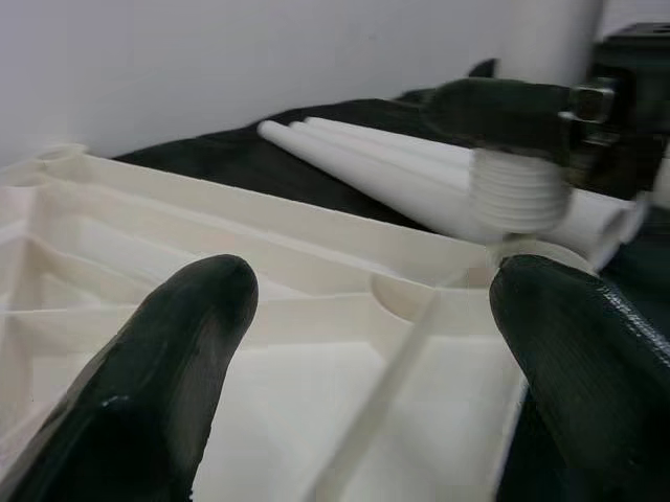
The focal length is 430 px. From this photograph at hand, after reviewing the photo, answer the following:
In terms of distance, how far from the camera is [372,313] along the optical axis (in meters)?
0.217

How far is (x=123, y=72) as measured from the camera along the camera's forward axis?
45.9 centimetres

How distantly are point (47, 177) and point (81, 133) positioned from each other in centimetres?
10.0

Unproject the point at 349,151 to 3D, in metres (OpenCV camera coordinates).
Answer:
(0.009, -0.095, 0.410)

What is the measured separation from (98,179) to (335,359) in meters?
0.307

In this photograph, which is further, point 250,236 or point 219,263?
point 250,236

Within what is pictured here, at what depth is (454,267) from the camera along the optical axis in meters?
0.242

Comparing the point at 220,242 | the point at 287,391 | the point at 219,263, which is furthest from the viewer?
the point at 220,242

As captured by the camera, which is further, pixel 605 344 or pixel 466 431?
pixel 466 431

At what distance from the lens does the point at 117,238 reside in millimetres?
327

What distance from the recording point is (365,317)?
0.218 meters

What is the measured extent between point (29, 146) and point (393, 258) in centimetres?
42.0

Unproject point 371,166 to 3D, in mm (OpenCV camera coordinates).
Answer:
(27, -71, 368)

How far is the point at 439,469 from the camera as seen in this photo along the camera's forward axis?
0.152m

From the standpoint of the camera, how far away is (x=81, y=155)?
41.8 centimetres

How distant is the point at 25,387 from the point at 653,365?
0.245m

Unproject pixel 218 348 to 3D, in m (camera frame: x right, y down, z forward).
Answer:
(-0.023, 0.019, 0.078)

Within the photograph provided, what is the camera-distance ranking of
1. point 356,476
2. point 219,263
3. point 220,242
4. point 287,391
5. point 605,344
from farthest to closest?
point 220,242
point 287,391
point 356,476
point 219,263
point 605,344

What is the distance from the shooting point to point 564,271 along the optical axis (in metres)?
0.081

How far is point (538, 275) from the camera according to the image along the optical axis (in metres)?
0.084

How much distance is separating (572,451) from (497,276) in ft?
0.128

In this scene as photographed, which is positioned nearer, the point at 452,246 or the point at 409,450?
the point at 409,450

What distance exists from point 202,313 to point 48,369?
19.1 cm
